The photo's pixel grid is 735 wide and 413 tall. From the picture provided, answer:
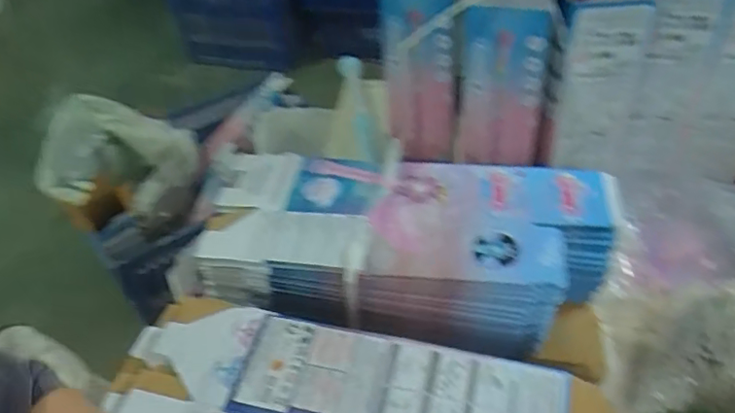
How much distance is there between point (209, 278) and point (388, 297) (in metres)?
0.230

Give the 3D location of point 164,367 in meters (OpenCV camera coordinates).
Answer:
(-0.192, 0.154, 0.541)

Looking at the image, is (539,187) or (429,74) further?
(429,74)

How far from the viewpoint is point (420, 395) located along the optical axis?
0.506 m

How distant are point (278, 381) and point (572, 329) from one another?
39.3cm

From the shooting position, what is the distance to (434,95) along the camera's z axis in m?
1.086

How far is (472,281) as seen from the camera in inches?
24.50

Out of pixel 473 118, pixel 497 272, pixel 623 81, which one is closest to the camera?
pixel 497 272

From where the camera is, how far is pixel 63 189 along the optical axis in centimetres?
167.0

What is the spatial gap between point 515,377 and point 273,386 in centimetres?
22.6

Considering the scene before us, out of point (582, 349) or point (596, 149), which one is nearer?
point (582, 349)

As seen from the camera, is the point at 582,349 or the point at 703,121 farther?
the point at 703,121

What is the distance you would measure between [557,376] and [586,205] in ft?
0.836

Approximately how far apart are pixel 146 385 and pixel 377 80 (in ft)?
3.754

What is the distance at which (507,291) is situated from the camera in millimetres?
615

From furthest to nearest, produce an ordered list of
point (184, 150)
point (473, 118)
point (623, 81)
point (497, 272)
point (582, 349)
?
point (184, 150) > point (473, 118) > point (623, 81) > point (582, 349) > point (497, 272)

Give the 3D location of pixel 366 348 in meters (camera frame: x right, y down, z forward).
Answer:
(-0.001, 0.138, 0.538)

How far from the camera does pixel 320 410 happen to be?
0.501 meters

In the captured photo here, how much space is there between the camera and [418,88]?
110.1 centimetres

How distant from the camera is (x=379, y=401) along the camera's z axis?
19.75 inches

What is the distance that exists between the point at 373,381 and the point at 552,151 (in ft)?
1.826

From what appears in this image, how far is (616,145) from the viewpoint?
3.004ft

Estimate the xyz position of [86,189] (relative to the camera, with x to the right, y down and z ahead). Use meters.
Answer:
(-0.797, -0.044, 1.663)
